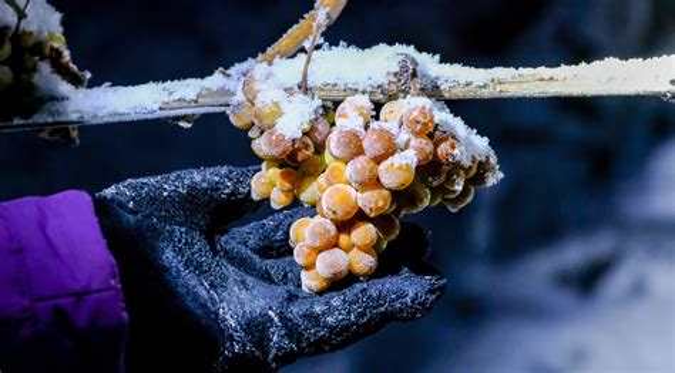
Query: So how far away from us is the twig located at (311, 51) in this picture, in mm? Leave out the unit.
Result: 466
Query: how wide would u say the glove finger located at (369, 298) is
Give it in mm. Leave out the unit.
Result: 24
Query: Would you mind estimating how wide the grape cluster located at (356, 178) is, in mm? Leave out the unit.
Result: 104
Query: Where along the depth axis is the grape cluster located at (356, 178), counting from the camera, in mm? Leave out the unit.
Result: 469
